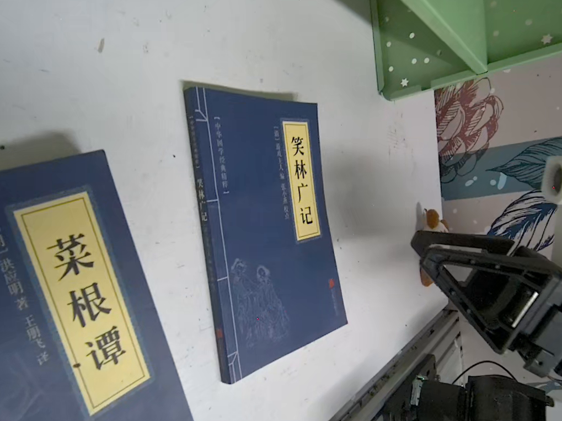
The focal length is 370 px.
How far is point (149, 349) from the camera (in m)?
0.19
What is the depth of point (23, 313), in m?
0.15
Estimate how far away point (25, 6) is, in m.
0.17
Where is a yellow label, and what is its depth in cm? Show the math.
Location: (59, 224)
Edges: (49, 201), (118, 398)
Apparent size = sqrt((118 - 49)^2 + (398 - 201)^2) = 209 px
True size: about 9.2 cm
Depth = focal length * true size / apparent size = 370 * 9.2 / 209 = 16.3 cm
